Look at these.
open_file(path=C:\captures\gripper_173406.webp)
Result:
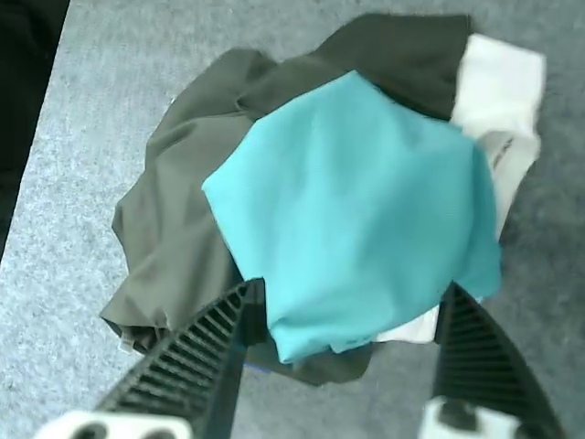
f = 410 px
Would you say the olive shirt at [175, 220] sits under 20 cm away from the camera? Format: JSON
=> {"answer": false}
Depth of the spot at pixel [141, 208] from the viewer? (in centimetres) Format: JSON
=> {"answer_cm": 32.8}
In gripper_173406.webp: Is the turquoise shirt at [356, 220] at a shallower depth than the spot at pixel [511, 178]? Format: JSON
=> {"answer": true}
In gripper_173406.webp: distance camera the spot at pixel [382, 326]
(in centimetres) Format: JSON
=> {"answer_cm": 21.8}
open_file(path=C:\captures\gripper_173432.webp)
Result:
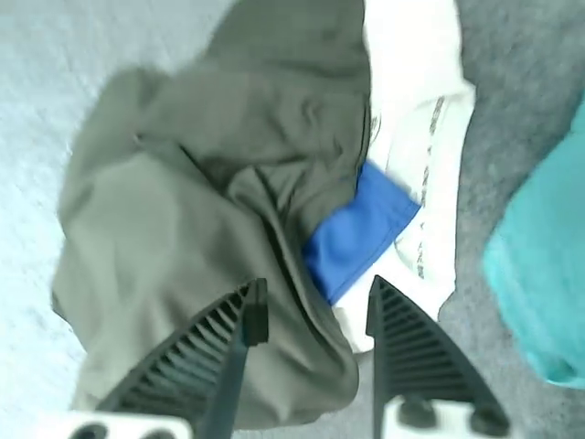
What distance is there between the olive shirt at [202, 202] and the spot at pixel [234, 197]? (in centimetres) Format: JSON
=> {"answer_cm": 2.3}
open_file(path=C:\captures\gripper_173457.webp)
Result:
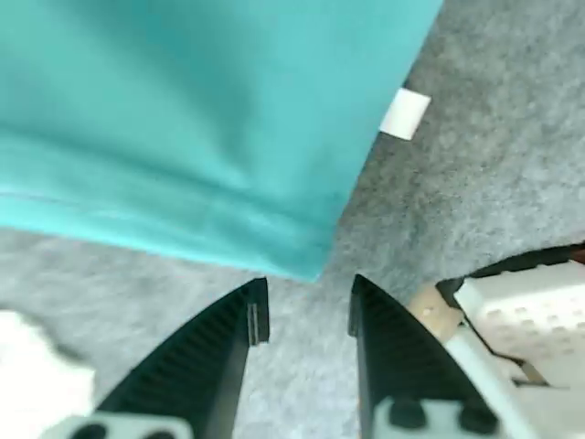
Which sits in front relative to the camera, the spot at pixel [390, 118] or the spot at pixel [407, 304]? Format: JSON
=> {"answer": "spot at pixel [390, 118]"}
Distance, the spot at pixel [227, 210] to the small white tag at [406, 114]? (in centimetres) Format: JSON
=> {"answer_cm": 6.6}
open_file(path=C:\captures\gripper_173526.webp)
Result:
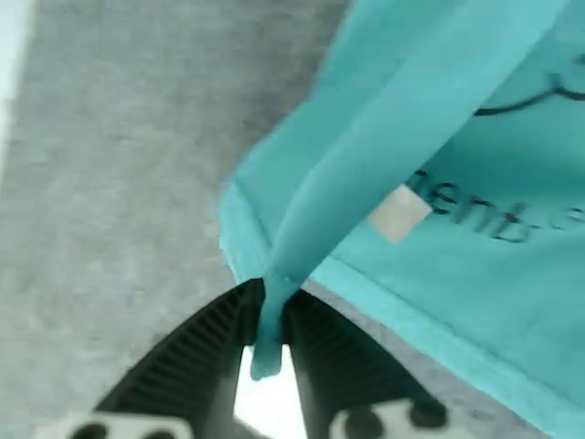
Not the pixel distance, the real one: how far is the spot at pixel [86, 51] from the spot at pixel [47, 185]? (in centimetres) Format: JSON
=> {"answer_cm": 8.5}
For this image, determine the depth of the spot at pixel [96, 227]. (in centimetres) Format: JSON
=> {"answer_cm": 24.7}
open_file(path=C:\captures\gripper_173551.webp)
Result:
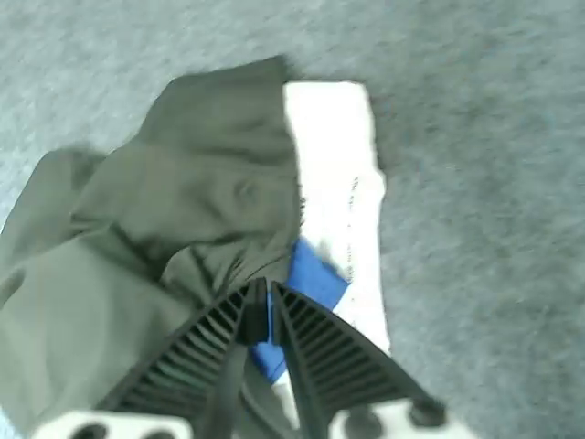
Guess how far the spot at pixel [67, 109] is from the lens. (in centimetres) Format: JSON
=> {"answer_cm": 32.5}
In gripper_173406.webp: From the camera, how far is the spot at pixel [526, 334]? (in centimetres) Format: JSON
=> {"answer_cm": 27.6}
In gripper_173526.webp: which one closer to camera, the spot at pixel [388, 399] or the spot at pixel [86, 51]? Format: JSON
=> {"answer": "spot at pixel [388, 399]"}
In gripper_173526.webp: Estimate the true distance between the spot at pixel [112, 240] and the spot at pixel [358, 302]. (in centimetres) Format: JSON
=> {"answer_cm": 15.1}
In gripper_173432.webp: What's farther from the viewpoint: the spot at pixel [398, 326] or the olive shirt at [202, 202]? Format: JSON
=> {"answer": "olive shirt at [202, 202]"}
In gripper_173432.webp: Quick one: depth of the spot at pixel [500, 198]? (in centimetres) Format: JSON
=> {"answer_cm": 26.0}
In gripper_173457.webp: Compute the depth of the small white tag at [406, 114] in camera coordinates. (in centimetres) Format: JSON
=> {"answer_cm": 13.1}
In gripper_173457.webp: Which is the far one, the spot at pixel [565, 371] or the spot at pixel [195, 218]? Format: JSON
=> {"answer": "spot at pixel [565, 371]"}
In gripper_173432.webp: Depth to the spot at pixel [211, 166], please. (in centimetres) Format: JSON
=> {"answer_cm": 29.0}
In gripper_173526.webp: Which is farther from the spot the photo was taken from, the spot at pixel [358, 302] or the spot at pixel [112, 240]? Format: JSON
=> {"answer": "spot at pixel [112, 240]"}
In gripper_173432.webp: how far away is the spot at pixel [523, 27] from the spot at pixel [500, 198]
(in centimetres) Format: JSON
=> {"answer_cm": 10.5}
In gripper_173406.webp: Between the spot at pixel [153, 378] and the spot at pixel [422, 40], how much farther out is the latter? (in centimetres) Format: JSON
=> {"answer_cm": 21.4}
